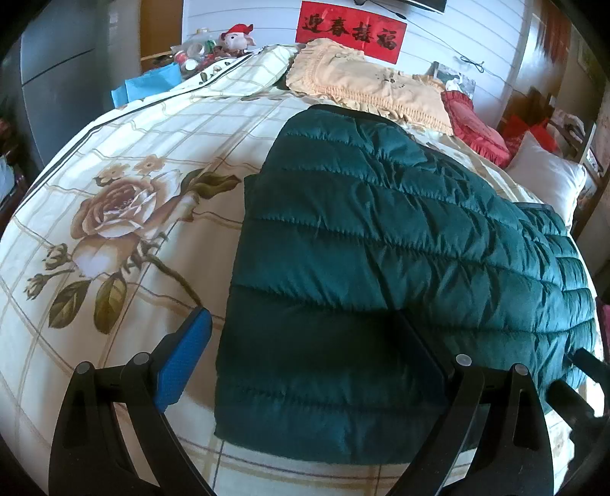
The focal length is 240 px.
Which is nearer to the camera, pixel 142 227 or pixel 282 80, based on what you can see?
pixel 142 227

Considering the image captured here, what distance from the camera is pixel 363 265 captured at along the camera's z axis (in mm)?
109

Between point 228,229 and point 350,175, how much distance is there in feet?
0.417

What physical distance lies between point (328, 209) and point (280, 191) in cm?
3.2

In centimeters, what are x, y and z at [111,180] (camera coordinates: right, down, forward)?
(-27.7, -10.1, 24.8)

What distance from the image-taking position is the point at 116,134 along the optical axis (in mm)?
300

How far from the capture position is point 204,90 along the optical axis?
550 millimetres

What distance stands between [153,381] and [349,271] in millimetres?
94

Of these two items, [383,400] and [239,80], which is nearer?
[383,400]

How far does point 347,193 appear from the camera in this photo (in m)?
0.128

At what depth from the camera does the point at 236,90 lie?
595 millimetres

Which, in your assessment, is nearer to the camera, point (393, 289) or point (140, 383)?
point (140, 383)

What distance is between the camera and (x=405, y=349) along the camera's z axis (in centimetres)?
8.7

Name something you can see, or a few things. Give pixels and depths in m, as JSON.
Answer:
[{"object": "jacket", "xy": [381, 267], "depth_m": 0.108}, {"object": "bed", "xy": [114, 153], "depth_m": 0.293}]

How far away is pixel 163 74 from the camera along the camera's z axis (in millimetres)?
545

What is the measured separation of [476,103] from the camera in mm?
769

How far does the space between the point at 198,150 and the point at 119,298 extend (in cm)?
24.3

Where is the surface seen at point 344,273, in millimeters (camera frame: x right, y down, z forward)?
(20, 11, 108)
